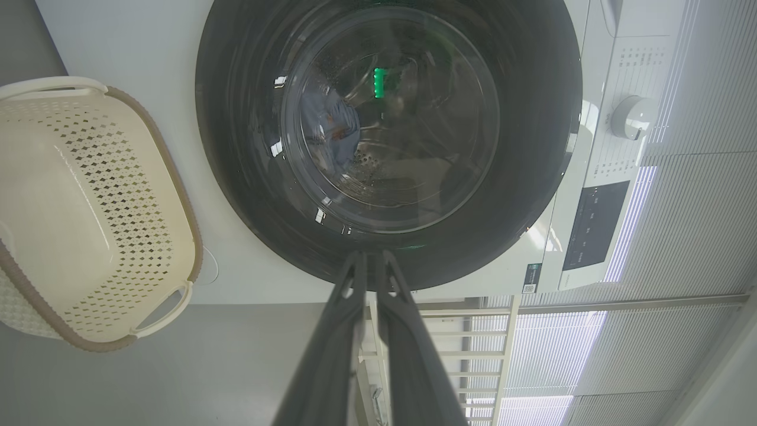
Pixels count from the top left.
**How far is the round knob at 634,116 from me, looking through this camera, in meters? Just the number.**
0.360

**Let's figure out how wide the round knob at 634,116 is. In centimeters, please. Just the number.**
5.1

